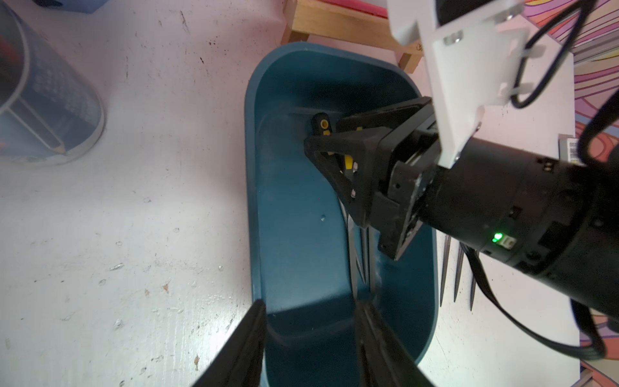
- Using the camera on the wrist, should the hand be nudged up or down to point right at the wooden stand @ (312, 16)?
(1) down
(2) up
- (2)
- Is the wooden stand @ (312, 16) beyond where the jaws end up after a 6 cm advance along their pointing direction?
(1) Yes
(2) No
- (1)
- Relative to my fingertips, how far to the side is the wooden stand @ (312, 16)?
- right by 0.2 cm
